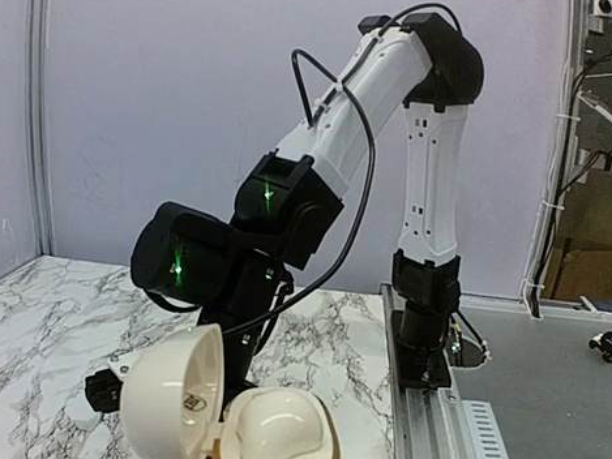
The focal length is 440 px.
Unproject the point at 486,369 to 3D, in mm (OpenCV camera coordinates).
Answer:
(255, 191, 560)

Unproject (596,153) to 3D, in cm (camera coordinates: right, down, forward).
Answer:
(53.3, -14.6, 68.2)

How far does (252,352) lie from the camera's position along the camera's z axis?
13.93 inches

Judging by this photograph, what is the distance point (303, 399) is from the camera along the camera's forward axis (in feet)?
0.241

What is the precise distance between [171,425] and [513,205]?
78.0cm

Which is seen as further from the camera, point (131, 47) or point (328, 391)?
point (131, 47)

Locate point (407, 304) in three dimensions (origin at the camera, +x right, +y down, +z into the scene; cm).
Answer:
(13.6, 9.8, 56.9)

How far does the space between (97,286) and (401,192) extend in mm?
560

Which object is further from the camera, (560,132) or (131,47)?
(131,47)

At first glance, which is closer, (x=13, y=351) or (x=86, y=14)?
(x=13, y=351)

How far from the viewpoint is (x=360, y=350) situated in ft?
1.920

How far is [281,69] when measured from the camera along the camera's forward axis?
72.9 cm

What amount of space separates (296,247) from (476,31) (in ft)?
1.861

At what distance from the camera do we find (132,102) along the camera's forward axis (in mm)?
772

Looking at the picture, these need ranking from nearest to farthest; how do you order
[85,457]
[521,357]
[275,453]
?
[275,453]
[85,457]
[521,357]

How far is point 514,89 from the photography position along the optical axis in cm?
68.7

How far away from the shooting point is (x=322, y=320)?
0.661 meters

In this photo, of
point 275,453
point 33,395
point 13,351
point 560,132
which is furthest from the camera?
point 560,132

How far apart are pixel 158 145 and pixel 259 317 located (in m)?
0.554

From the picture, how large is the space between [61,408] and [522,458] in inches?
20.07

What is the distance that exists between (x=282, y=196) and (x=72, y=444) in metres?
0.320

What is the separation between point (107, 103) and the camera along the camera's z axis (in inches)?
30.66

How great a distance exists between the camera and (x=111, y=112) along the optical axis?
783 millimetres
